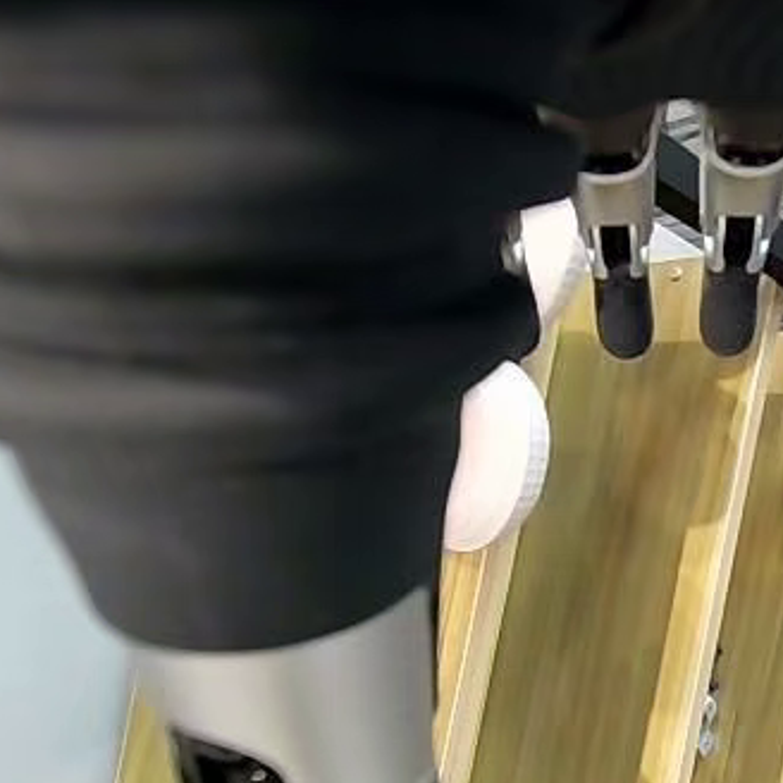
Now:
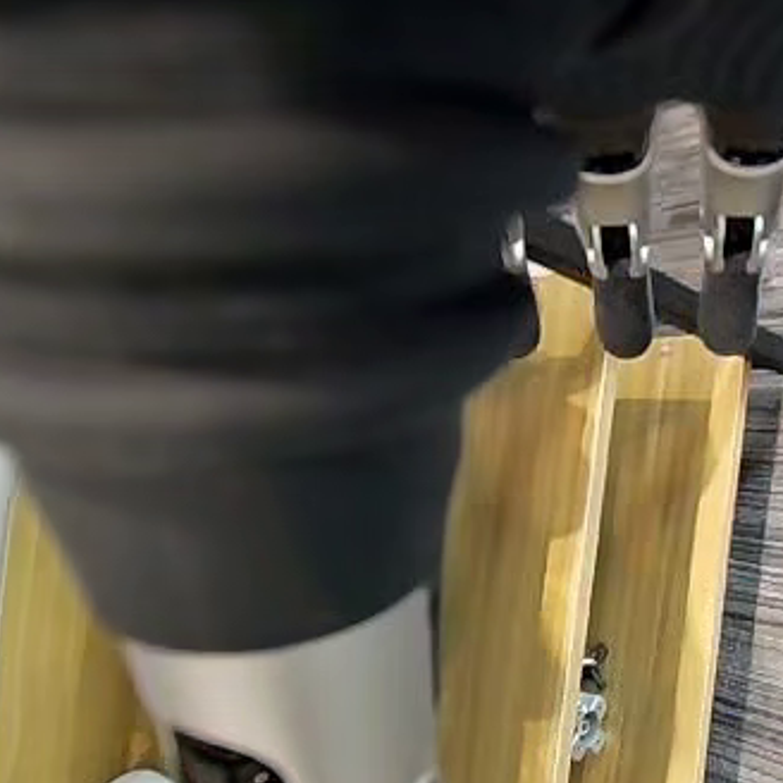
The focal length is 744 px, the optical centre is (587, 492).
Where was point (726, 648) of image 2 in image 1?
out of view
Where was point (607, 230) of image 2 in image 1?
on the gripper
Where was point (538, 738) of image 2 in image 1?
[662, 734]
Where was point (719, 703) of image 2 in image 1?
out of view
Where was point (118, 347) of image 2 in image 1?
on the gripper
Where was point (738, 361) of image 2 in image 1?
out of view
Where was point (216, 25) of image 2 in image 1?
on the gripper
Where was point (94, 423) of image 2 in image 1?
on the gripper
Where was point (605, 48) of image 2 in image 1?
on the gripper
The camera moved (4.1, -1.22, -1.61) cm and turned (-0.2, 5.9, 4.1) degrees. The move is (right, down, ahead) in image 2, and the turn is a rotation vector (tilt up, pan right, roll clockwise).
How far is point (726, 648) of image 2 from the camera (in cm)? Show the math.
In image 1: out of view, so can't triangulate
Depth by eye: about 71.8 cm
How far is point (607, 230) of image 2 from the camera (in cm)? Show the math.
In image 1: it moves with the camera, so can't triangulate
Depth by eye: about 14.5 cm
